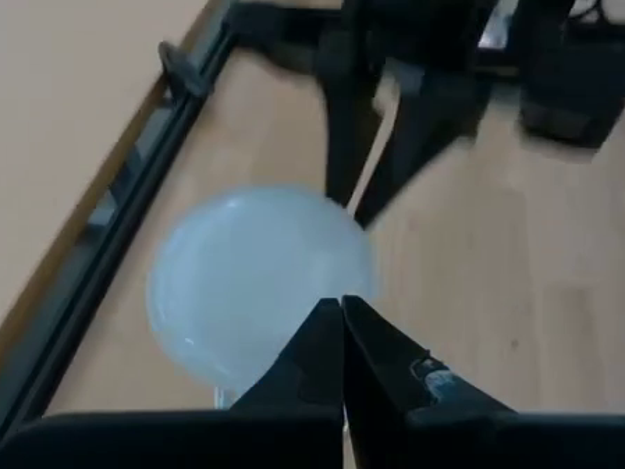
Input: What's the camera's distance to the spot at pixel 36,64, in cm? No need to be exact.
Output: 60 cm.
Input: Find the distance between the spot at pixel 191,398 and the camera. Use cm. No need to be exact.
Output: 33 cm.
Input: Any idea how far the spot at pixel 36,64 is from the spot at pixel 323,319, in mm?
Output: 675 mm.
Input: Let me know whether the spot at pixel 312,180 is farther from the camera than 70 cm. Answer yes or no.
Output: No.
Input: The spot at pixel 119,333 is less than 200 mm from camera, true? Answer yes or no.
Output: No.
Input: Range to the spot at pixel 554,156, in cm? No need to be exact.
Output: 45 cm.
